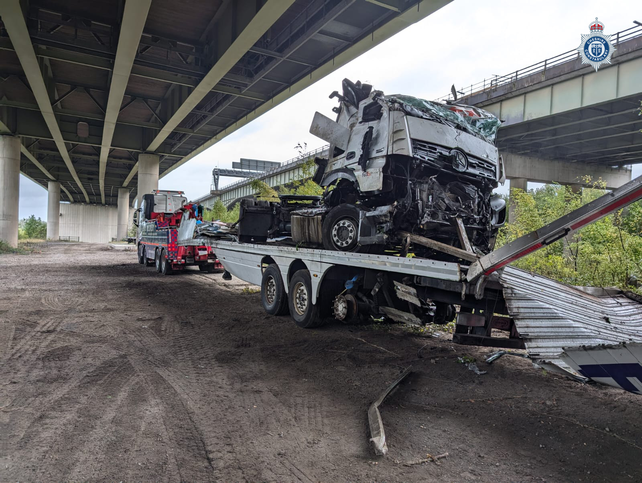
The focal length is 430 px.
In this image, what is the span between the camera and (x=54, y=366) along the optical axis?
5.37m

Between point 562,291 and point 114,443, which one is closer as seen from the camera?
point 114,443

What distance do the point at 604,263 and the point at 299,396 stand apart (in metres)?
7.33

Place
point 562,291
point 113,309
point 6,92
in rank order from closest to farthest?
1. point 562,291
2. point 113,309
3. point 6,92

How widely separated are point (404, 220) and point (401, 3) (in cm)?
804

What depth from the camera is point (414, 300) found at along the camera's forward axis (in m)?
5.28

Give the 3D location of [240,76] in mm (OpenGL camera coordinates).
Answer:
(-3291, 6805, -17656)

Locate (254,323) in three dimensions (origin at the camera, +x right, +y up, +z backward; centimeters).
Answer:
(-128, -157, -825)

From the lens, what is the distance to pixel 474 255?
5.11 m

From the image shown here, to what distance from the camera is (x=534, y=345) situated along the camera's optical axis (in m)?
3.71

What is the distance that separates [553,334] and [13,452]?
4.39 m

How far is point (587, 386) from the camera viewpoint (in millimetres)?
4938

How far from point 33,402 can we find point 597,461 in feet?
16.5

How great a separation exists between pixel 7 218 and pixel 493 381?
32426 millimetres

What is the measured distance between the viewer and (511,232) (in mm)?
11992

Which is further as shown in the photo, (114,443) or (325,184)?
(325,184)

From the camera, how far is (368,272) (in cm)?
620

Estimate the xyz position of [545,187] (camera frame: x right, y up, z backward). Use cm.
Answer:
(1876, 454, -3588)

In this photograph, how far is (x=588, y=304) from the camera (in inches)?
181

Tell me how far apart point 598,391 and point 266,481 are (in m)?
3.88

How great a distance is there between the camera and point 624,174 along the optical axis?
2766 centimetres

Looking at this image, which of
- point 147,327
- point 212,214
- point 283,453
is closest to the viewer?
point 283,453

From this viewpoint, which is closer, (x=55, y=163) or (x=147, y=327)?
(x=147, y=327)
